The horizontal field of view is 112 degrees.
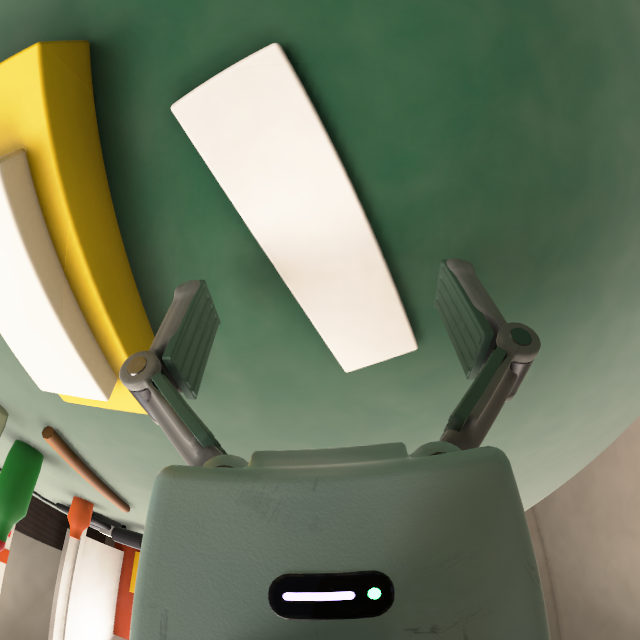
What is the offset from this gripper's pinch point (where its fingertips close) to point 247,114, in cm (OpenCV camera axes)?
(-3.0, -6.7, -2.9)

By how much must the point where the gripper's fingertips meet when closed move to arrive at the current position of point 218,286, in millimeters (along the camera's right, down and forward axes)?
(-57, -6, 36)

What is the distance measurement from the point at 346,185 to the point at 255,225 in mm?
44

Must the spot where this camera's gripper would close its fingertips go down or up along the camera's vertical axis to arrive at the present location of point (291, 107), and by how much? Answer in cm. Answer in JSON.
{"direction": "up", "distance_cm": 6.8}

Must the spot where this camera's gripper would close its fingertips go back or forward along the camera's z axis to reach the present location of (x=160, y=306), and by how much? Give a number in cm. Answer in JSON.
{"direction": "forward", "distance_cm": 4.4}

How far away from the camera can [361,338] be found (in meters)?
0.189

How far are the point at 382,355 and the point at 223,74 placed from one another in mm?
172

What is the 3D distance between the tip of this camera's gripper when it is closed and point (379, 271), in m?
0.037

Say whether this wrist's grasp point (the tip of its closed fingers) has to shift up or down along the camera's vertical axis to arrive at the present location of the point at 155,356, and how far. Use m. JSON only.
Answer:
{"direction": "down", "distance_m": 0.024}

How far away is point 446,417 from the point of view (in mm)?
271

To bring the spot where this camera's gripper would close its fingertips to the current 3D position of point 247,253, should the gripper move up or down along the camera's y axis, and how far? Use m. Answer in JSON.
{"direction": "up", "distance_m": 0.021}

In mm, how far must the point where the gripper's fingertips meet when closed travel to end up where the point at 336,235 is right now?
28

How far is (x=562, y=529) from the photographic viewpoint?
211.7 centimetres

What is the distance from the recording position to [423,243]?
0.156 meters

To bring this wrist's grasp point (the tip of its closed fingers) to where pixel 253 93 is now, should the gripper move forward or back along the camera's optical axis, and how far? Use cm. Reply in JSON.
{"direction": "back", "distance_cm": 3.4}

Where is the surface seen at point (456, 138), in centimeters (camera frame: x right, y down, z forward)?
(6.0, -7.9, 12.0)

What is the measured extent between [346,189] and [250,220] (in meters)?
0.044

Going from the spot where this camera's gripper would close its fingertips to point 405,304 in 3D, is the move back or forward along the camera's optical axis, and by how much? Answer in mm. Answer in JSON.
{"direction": "forward", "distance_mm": 47}

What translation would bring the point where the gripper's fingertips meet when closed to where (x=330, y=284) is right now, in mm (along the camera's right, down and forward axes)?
(3, -5, 27)

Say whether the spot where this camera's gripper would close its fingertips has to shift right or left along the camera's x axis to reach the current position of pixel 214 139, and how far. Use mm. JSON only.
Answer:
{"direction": "left", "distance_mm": 44}
